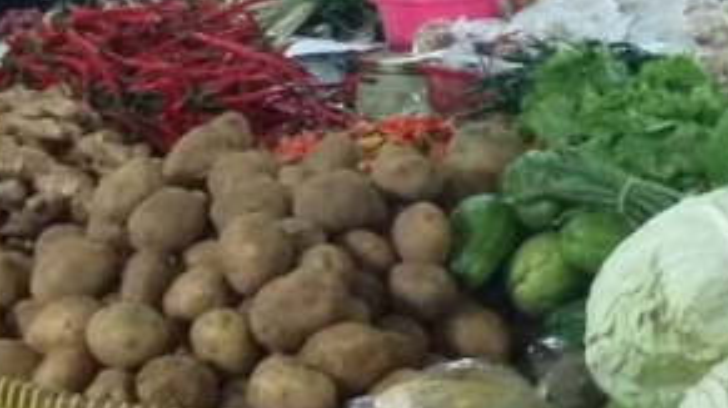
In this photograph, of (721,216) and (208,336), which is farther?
(208,336)

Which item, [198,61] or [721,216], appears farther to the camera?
[198,61]

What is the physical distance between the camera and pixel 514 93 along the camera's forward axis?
3481 millimetres

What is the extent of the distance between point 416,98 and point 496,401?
1996 mm

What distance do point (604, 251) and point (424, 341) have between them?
0.29 m

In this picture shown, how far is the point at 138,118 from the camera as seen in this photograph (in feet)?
11.0

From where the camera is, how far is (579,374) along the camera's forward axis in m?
2.18

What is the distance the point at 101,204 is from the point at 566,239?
723mm

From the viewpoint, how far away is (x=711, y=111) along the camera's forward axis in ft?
8.65

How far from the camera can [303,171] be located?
258 cm

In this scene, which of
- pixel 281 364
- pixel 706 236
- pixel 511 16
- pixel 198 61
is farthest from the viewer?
pixel 511 16

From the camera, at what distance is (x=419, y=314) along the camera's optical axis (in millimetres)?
2415

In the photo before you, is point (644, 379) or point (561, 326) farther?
point (561, 326)

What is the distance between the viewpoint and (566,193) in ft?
7.50

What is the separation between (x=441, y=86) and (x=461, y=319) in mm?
1520

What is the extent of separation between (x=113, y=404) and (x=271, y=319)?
0.75ft

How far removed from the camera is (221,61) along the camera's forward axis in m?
3.50

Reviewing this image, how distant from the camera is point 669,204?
2164 millimetres

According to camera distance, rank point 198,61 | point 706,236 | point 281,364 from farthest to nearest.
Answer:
point 198,61 > point 281,364 > point 706,236

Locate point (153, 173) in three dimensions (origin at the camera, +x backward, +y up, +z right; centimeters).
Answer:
(-260, 4, -31)

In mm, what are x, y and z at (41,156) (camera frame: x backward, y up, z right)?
(-3010, 82, -555)

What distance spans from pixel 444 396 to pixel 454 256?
19.4 inches

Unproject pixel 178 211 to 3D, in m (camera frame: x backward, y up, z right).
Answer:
(-2.47, -0.01, -0.26)
